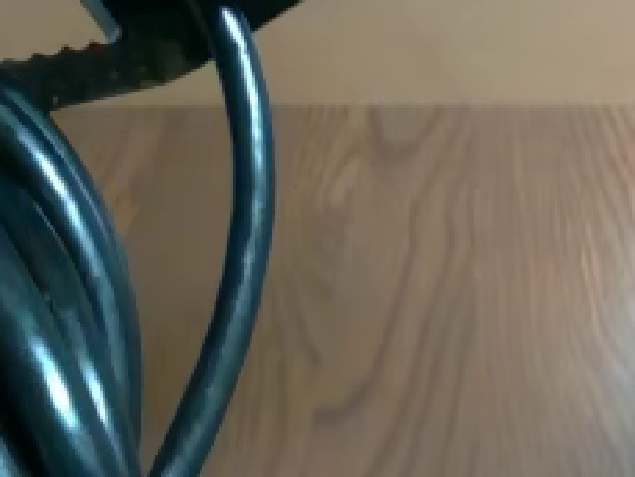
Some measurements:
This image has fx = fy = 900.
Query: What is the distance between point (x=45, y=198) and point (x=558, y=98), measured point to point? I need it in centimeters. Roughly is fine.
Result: Around 84 cm
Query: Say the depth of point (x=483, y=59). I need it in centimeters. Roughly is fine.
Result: Around 87 cm
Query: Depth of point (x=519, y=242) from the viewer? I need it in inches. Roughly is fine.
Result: Around 28 in
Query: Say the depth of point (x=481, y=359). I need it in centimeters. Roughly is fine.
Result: Around 62 cm
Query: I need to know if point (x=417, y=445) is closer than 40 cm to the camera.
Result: No
